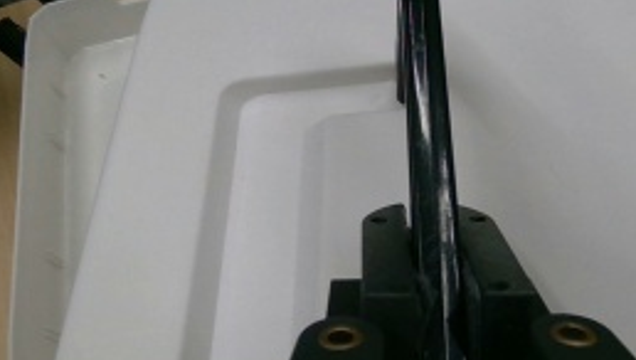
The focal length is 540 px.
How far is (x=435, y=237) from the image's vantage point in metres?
0.084

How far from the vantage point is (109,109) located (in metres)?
0.438

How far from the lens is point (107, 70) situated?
453 mm

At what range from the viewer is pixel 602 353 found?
61mm

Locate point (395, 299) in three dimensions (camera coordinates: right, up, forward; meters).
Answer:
(0.011, -0.017, 0.074)

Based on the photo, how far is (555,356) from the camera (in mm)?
62

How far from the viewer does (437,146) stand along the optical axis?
9.0 cm

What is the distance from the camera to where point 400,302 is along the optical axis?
74 mm

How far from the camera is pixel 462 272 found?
3.20 inches

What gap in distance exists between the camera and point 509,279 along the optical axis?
0.074 meters
